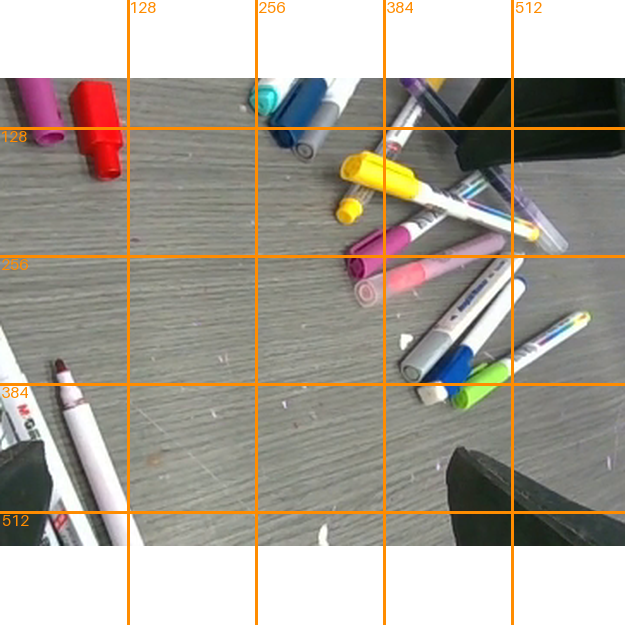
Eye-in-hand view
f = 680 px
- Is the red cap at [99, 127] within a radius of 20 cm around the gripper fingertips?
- yes
